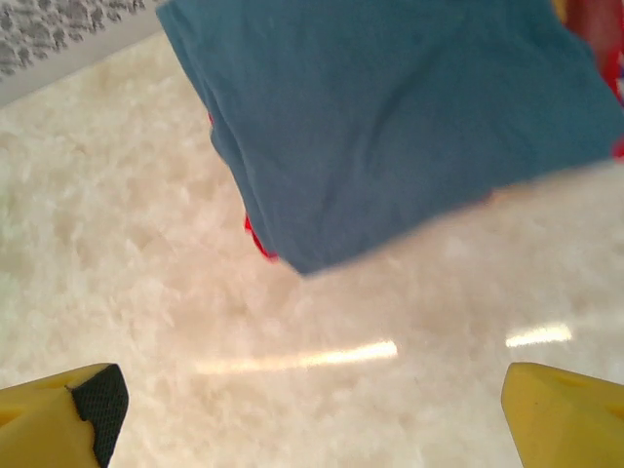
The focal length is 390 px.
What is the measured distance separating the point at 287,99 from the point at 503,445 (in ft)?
0.915

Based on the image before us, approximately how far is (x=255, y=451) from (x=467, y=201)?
27.2cm

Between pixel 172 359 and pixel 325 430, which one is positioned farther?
pixel 172 359

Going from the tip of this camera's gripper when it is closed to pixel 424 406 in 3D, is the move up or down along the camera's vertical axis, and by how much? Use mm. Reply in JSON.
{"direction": "down", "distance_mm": 92}

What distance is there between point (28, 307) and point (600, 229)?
1.932 feet

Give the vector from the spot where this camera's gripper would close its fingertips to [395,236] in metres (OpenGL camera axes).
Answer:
(0.053, 0.036, -0.153)

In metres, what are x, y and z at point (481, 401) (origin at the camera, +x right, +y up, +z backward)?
(0.123, -0.118, -0.276)

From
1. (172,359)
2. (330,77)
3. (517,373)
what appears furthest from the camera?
(172,359)

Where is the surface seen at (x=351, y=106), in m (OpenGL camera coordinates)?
(0.023, 0.079, -0.229)

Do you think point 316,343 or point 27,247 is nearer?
point 316,343

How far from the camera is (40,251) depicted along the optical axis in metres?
0.471

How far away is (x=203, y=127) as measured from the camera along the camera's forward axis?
1.338 feet

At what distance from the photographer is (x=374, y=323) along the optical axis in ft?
1.025

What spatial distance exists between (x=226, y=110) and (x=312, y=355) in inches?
8.13

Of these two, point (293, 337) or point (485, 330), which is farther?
point (293, 337)

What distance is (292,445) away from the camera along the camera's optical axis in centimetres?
32.1

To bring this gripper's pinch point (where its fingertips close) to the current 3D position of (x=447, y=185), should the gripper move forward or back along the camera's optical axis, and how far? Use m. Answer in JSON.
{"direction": "forward", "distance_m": 0.123}

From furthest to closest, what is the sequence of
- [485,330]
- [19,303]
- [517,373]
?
[19,303] → [485,330] → [517,373]

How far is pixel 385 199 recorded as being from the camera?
23.3 centimetres

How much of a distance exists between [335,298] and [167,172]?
23.5cm

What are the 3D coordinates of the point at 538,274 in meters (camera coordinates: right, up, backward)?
(0.164, -0.026, -0.276)

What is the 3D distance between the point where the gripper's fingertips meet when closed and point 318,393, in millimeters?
245

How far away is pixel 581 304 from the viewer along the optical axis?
264mm

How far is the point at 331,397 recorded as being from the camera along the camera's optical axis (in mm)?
315

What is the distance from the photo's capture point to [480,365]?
28.0cm

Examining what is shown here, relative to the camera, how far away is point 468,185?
0.697 ft

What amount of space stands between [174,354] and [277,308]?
0.121 metres
